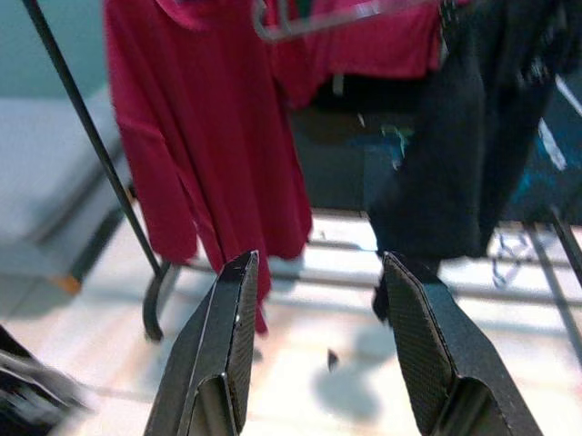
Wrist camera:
Prompt: Need the closer of point (265, 213) and point (234, 402) to the camera.
Response: Point (234, 402).

Prompt: Tell me which of point (149, 120) and point (439, 390) sits nearer to the lens.
Response: Point (439, 390).

Prompt: Tell me the distance from the camera to point (229, 306). In mm, please.
Response: 84 mm.

Prompt: Distance of point (526, 252) from the lens? In mm, please.
Response: 1029 mm.

Prompt: Estimate how far from the lens point (453, 48) is. In mm, please.
Response: 389 mm.

